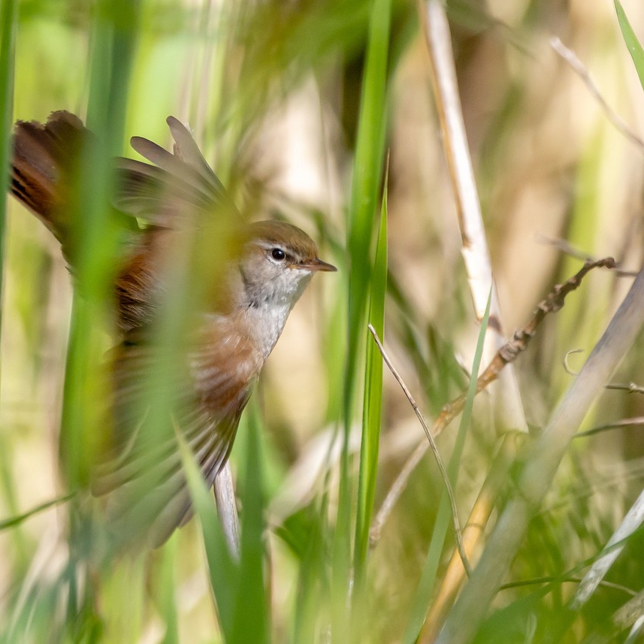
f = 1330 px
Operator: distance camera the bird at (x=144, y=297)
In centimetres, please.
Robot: 46.0
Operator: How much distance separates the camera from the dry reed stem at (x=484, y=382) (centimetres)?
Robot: 43.3
